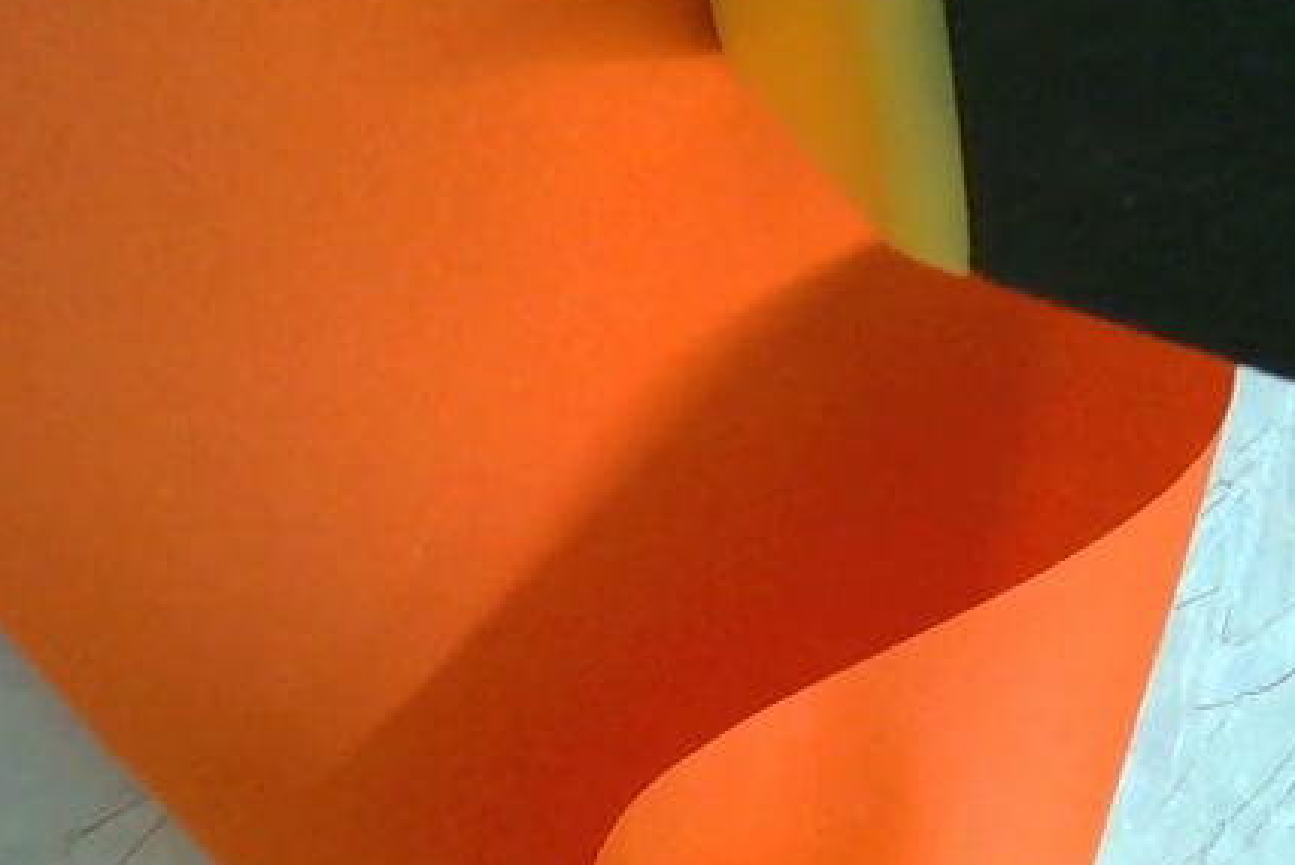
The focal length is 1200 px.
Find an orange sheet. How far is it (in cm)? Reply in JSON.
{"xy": [316, 283], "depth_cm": 8.2}
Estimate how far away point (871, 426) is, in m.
0.11
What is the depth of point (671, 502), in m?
0.10
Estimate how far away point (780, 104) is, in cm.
8.2
